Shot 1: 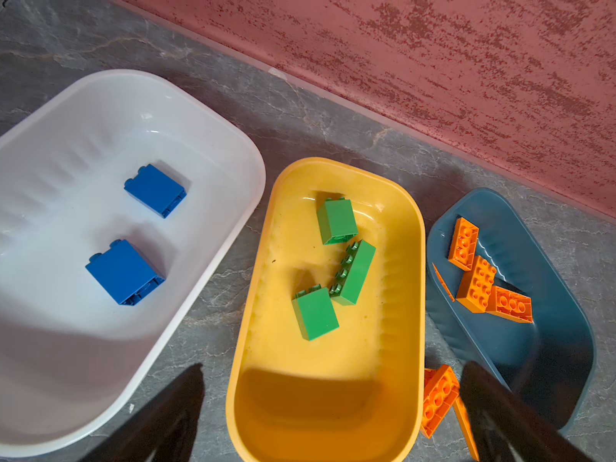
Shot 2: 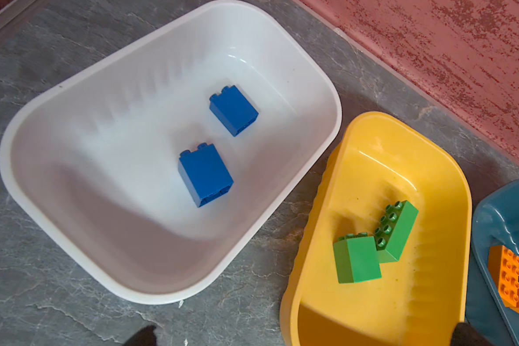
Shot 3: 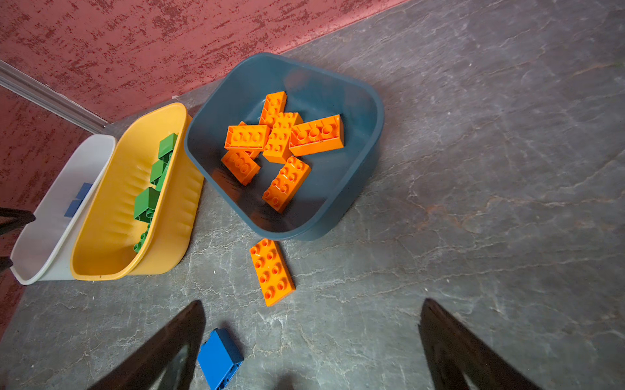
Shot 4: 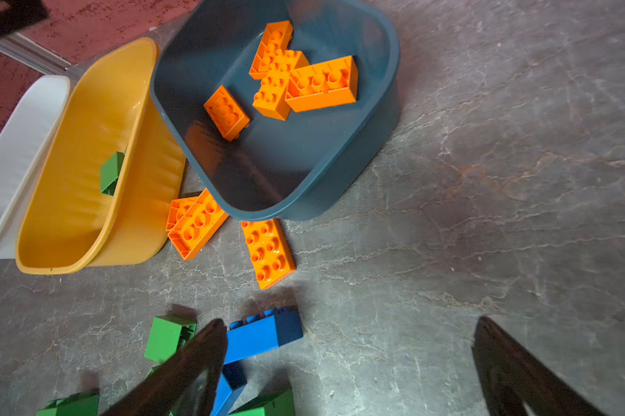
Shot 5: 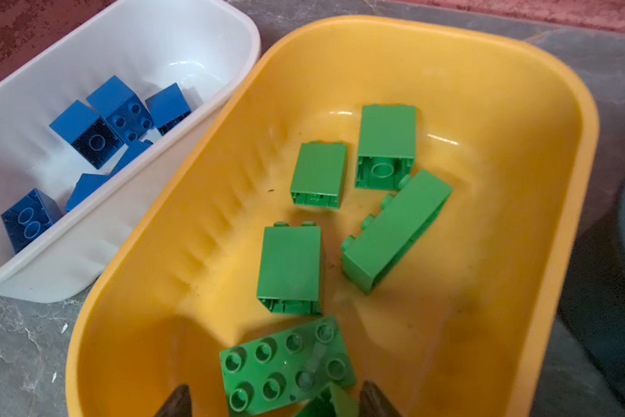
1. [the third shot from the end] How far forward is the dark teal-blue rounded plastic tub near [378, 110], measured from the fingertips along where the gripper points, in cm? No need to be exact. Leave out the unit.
13
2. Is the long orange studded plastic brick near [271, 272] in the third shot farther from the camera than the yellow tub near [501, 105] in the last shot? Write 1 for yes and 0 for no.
1
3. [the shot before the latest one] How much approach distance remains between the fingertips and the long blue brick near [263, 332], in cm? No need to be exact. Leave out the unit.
5
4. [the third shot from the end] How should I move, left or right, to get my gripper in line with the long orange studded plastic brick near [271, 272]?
left
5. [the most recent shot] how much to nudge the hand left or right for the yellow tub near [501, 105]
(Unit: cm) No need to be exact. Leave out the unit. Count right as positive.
13
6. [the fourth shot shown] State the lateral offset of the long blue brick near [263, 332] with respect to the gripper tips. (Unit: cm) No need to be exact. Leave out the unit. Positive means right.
-5
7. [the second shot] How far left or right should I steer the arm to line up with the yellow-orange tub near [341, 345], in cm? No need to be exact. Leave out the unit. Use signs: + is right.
4
